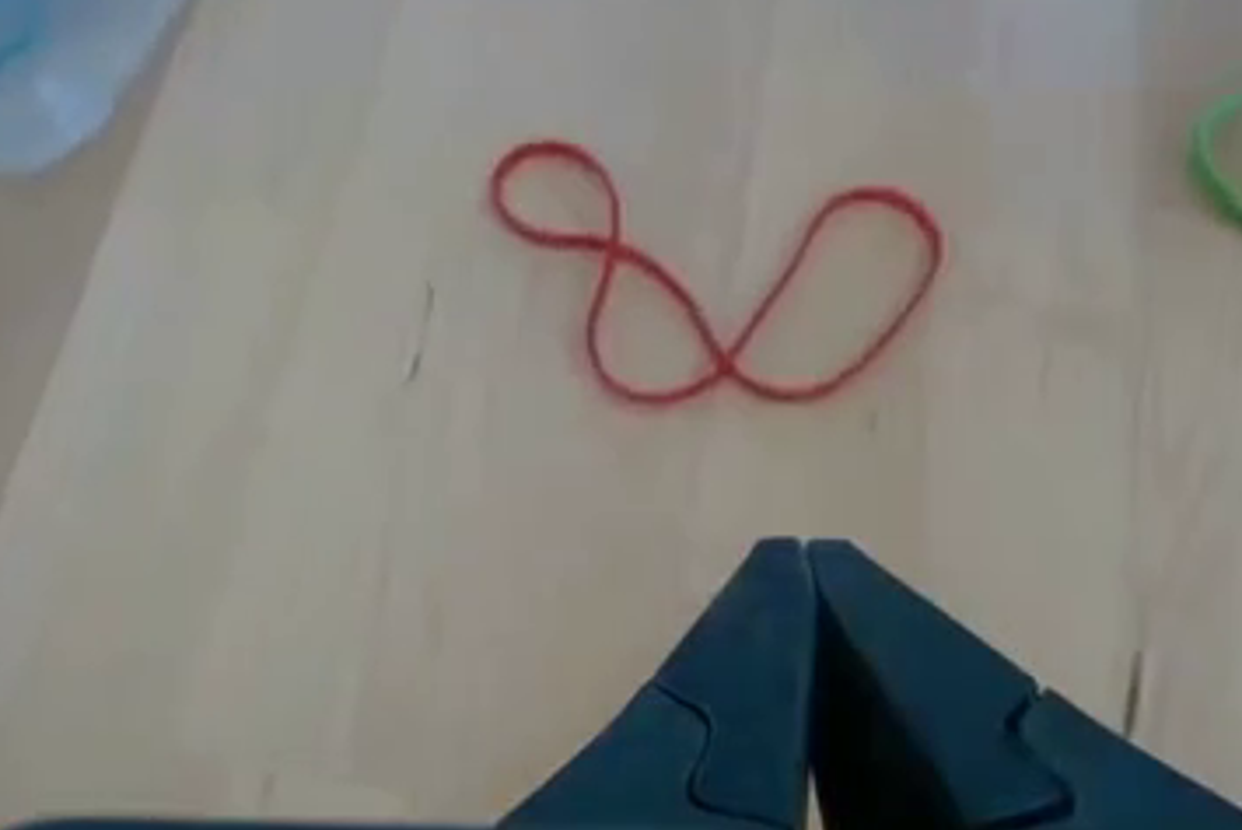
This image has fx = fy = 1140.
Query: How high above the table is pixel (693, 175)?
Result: around 0.0cm
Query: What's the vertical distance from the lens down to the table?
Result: around 23.5cm
